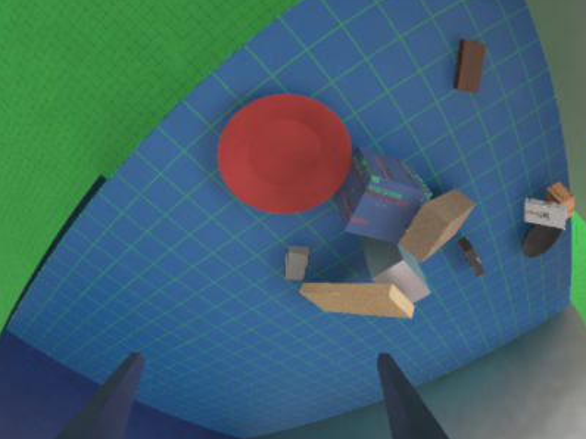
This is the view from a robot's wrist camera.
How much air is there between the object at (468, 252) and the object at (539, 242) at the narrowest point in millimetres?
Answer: 88
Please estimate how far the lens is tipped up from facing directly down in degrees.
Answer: 37
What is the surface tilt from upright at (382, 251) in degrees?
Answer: 0
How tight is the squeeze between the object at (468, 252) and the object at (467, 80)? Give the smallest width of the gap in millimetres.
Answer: 249
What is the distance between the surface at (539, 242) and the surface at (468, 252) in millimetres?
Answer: 201
